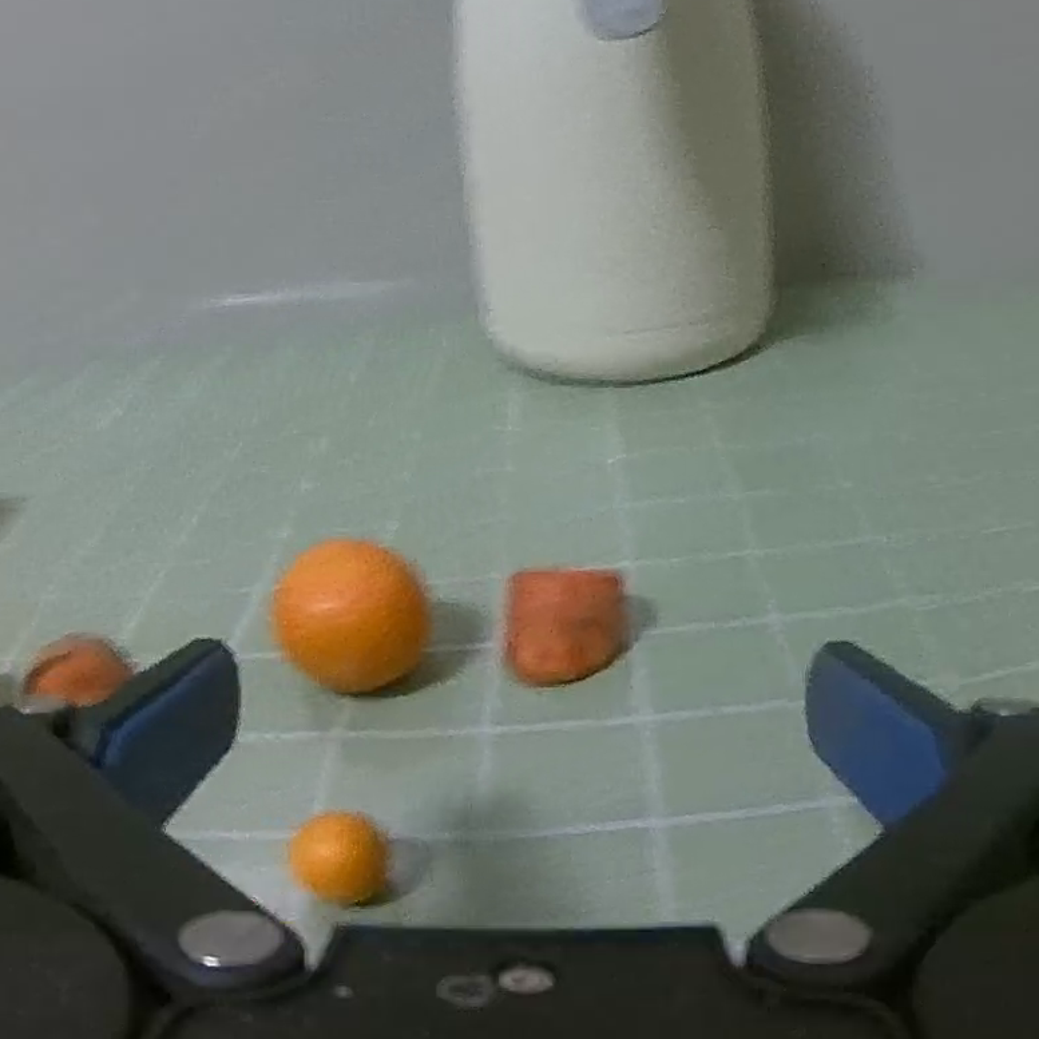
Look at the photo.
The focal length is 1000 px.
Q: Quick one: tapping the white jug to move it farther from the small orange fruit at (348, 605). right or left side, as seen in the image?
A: left
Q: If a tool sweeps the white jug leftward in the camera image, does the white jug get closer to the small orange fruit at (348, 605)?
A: yes
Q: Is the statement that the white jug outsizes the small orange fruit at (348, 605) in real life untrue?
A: no
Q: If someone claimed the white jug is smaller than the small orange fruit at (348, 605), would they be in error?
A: yes
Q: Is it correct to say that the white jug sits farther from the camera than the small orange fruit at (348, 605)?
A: yes
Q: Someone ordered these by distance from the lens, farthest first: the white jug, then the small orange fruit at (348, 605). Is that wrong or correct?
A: correct
